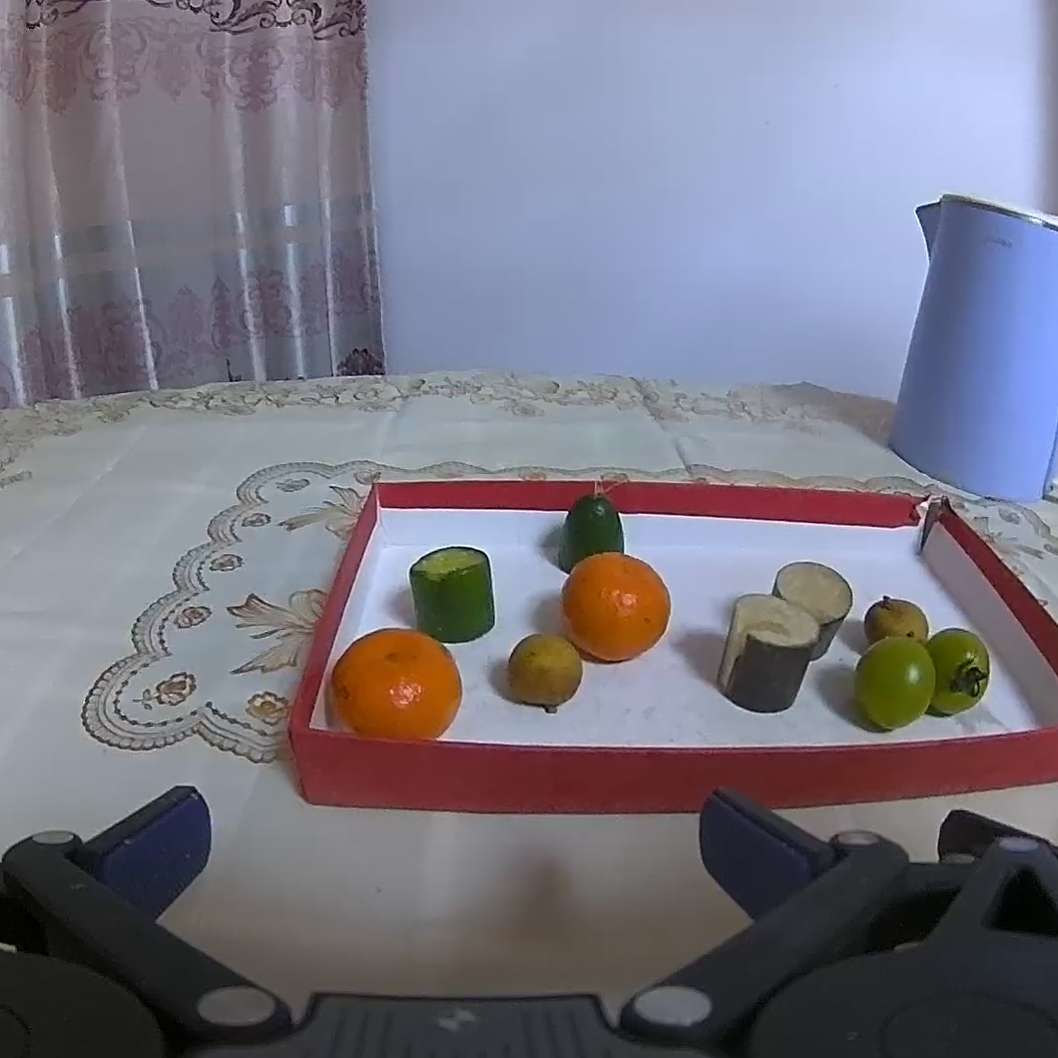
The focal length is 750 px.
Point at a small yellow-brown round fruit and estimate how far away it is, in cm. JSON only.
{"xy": [546, 667], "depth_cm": 25.8}
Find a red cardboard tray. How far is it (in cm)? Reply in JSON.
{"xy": [629, 717], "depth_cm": 26.6}
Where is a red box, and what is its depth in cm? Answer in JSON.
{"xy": [490, 775], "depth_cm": 21.7}
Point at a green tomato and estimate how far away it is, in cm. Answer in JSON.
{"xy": [895, 680], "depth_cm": 24.2}
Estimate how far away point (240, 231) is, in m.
1.052
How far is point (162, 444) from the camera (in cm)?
53.0
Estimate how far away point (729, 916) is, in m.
0.191
